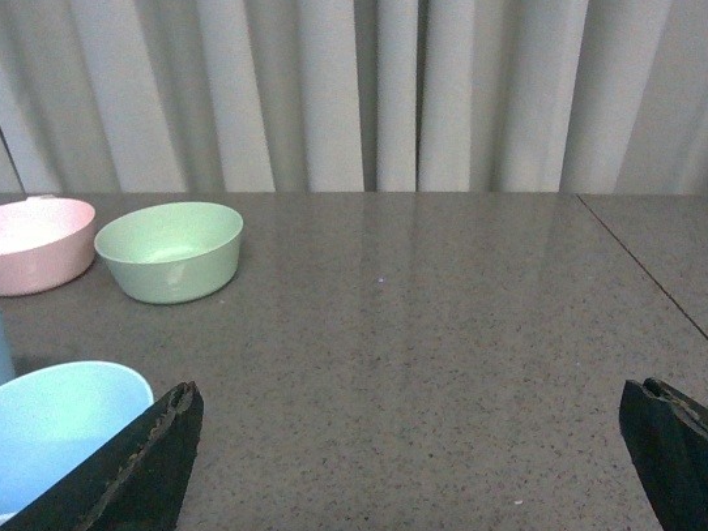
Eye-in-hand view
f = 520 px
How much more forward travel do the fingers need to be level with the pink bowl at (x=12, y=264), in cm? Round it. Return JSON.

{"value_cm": 28}

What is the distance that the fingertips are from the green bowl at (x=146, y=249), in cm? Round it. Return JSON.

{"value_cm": 42}

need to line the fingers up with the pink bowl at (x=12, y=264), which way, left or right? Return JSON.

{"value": "left"}

